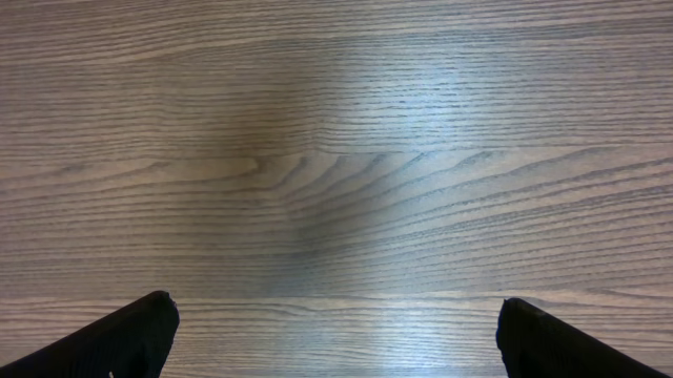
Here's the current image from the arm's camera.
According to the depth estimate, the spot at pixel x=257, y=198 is 11.1 in from the camera.
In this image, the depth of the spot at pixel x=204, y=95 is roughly 10.6 in.
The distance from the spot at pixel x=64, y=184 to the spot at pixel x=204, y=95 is 5.7 in.
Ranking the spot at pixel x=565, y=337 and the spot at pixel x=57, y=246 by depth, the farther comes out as the spot at pixel x=57, y=246.
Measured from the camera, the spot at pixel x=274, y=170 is 10.9 in away.
